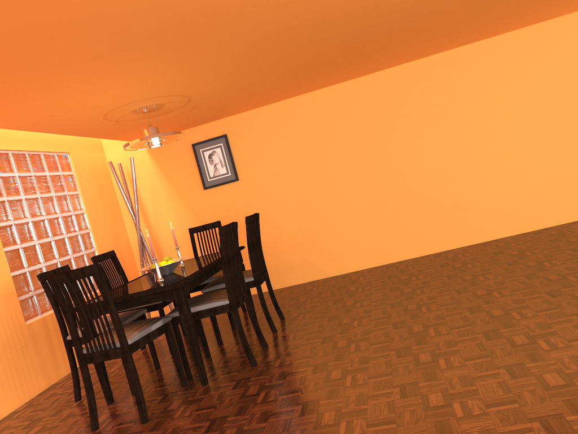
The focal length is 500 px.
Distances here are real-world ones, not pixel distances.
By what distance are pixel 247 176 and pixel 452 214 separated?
75.7 inches

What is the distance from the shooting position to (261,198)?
188 inches

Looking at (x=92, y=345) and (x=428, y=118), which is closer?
(x=92, y=345)

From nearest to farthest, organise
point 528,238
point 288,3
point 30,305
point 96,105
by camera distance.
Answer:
point 288,3 < point 96,105 < point 30,305 < point 528,238

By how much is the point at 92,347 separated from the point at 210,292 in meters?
0.79

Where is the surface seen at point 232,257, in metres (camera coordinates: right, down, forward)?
(-0.33, 0.24, 2.91)

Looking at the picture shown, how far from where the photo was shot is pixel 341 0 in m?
2.41

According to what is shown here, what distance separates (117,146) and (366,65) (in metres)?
2.57

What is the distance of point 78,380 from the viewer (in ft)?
9.88

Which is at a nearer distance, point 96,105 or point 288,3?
point 288,3

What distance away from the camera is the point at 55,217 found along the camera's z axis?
404cm

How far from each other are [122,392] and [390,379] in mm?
1659

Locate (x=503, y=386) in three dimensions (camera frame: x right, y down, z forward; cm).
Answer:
(79, 62, 185)

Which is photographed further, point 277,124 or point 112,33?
point 277,124

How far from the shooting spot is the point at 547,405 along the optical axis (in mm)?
1645

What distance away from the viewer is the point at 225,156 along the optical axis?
15.7 feet

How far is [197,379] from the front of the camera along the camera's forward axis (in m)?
2.83

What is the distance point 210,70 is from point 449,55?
2369mm

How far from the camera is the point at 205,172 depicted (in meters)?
4.84

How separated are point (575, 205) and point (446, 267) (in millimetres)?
1404

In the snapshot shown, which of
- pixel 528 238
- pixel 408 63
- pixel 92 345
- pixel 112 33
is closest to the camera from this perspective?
pixel 112 33

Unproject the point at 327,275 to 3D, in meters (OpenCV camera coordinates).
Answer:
(0.36, 0.55, 4.75)

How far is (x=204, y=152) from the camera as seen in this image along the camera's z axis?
15.8ft
